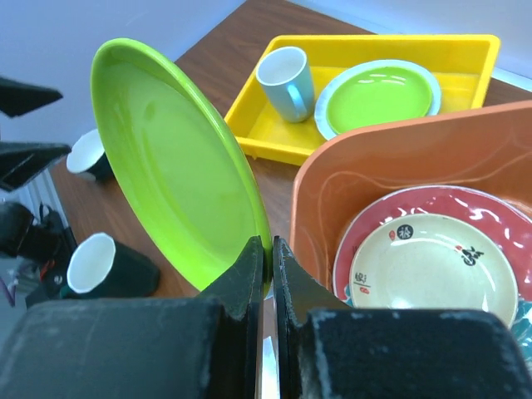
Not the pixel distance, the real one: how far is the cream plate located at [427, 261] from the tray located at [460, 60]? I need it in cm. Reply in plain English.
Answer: It's about 32.7 cm.
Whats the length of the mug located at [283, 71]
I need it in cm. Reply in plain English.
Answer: Approximately 11.6 cm.
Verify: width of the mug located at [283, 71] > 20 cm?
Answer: no
